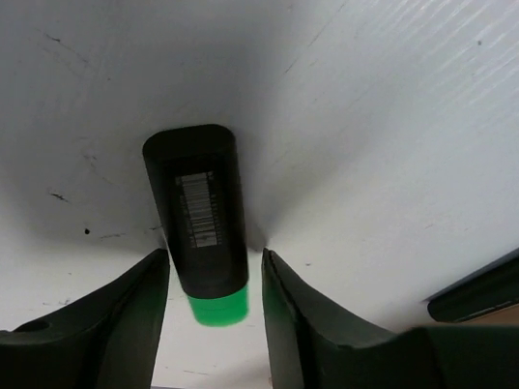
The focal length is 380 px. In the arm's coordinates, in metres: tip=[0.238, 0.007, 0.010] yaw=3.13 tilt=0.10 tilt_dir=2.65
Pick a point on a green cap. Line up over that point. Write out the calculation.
Green cap: pixel (220, 309)
Going straight down, the gripper lands at: (214, 254)
Gap right in the image ≈ 0.001 m
Gap up in the image ≈ -0.011 m
Image right, in the arm's axes = (cos(yaw), sin(yaw)) = (cos(3.13), sin(3.13)) = (-1.000, 0.012)
Image up, in the arm's axes = (-sin(yaw), cos(yaw)) = (-0.012, -1.000)
Move = gap right × image right + gap up × image up = 0.001 × (-1.000, 0.012) + (-0.011) × (-0.012, -1.000) = (-0.001, 0.011) m
Goal = tip + move = (0.238, 0.007) + (-0.001, 0.011) = (0.237, 0.018) m
Distance to move = √((-0.001)² + 0.011²) = 0.011 m
Lined up already (within 0.02 m)? 0.011 < 0.02, so yes
